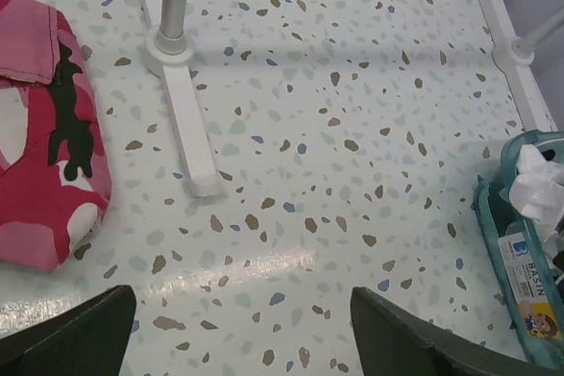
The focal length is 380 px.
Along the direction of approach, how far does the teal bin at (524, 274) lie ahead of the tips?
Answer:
about 17.6 cm
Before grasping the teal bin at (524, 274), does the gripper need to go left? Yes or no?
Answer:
no
